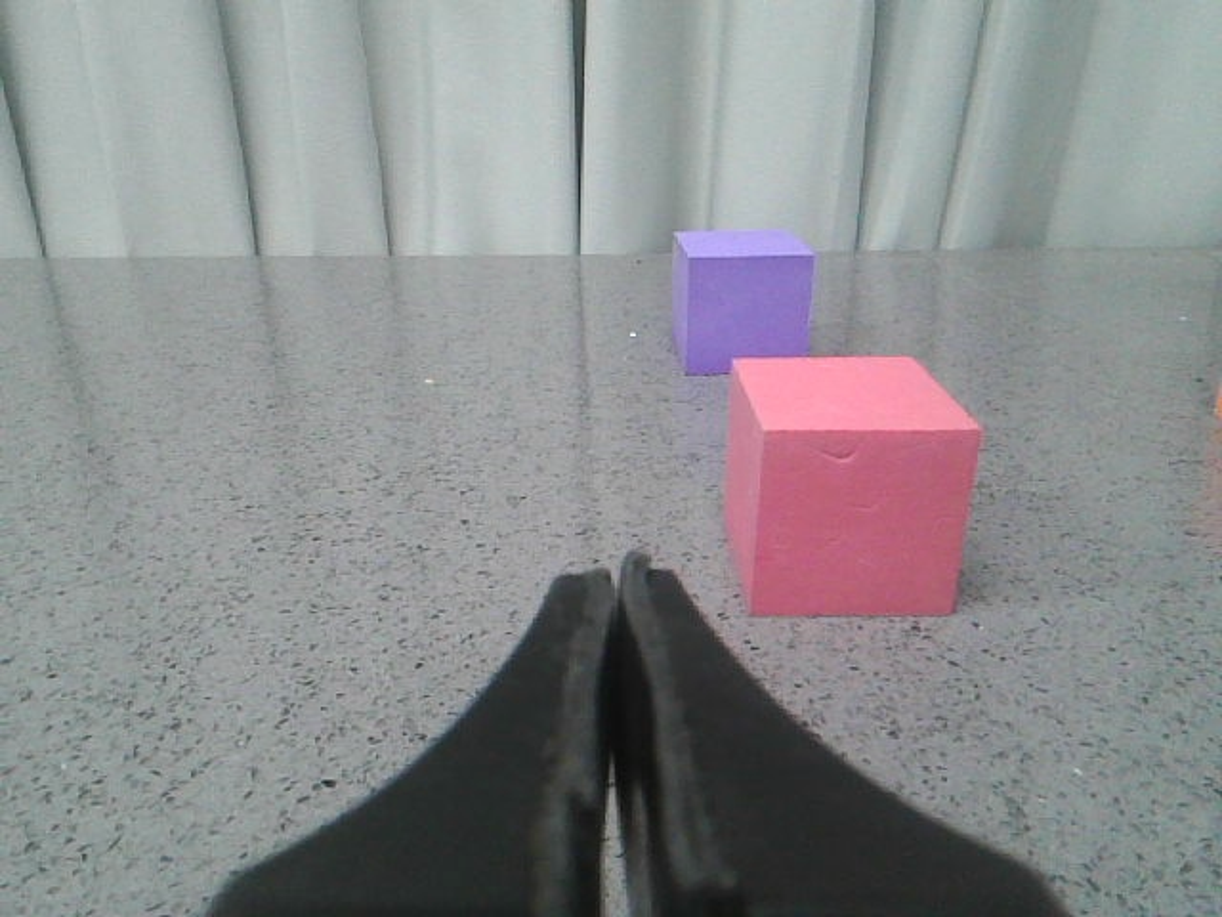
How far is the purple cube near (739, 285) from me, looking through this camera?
447 millimeters
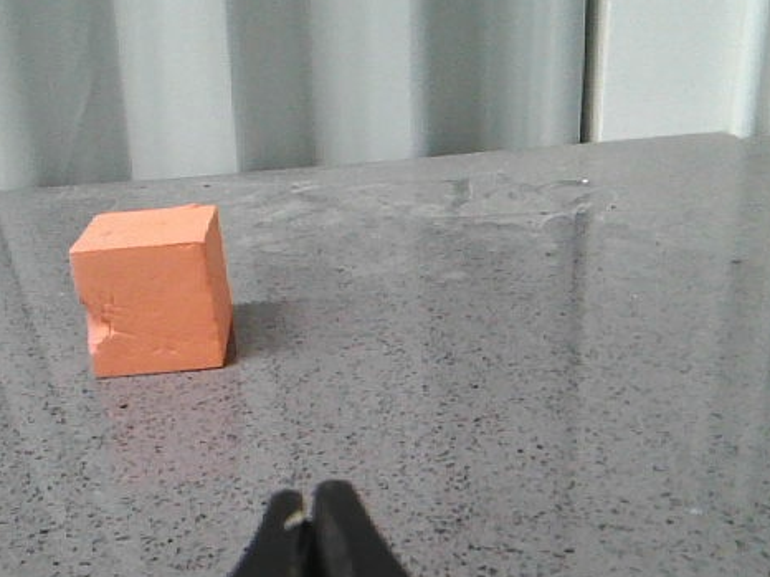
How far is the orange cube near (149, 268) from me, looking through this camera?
352 millimeters
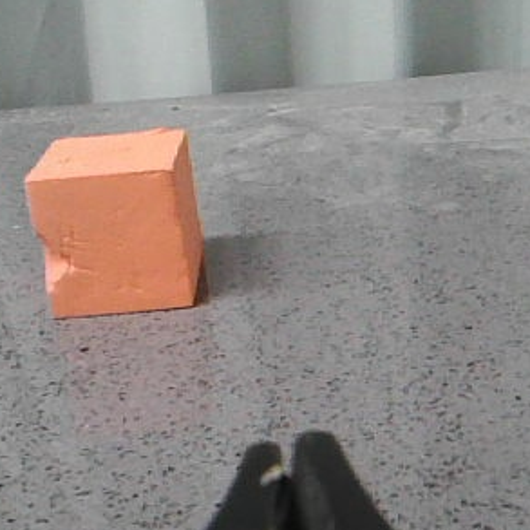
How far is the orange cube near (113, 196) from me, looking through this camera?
352 millimeters
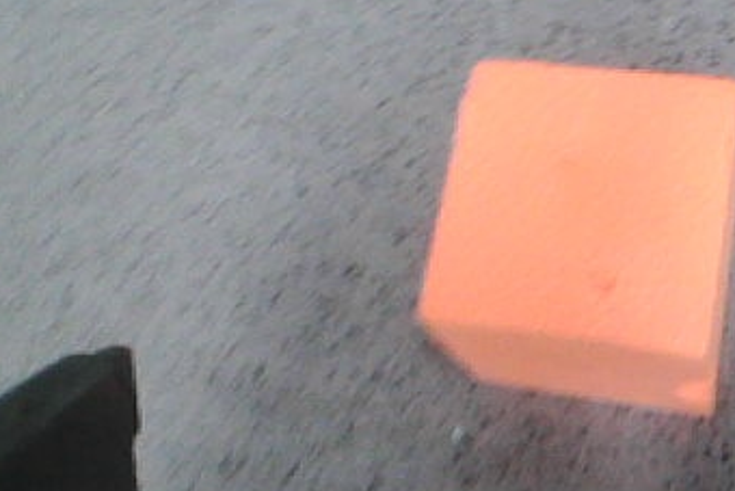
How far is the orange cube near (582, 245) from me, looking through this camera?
213 millimeters
